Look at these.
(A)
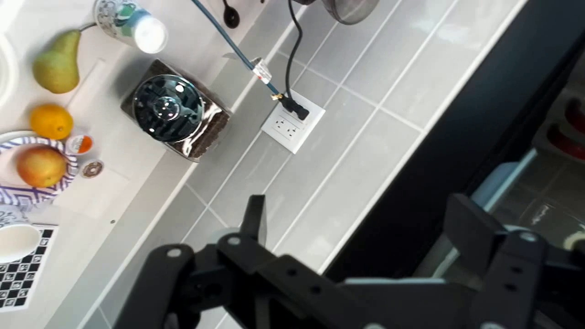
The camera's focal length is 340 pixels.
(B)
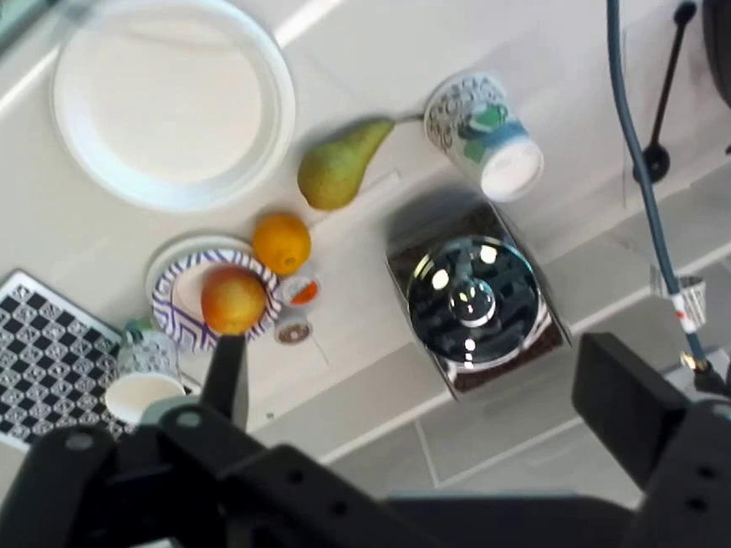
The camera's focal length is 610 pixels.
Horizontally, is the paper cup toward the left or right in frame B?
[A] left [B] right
B

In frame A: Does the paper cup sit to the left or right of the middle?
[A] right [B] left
B

